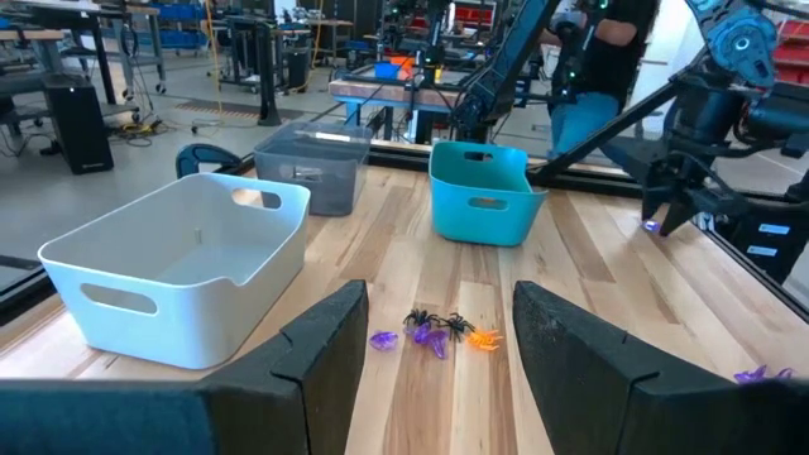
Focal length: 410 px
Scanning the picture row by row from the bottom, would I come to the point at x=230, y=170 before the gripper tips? No
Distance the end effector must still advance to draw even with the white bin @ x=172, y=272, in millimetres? 270 mm
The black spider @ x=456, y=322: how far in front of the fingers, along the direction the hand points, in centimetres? 22.6 cm
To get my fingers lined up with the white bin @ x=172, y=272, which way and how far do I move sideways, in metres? Left by 0.246 m
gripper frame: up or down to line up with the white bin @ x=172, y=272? Down
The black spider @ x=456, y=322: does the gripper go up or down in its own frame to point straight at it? Down
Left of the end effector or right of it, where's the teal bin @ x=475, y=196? Right
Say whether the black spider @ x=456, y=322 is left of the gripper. No
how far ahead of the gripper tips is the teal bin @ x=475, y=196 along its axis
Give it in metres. 0.361 m
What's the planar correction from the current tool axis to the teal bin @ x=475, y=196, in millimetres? Right by 67 mm, then down by 68 mm
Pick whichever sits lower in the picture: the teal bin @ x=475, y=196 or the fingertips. The fingertips
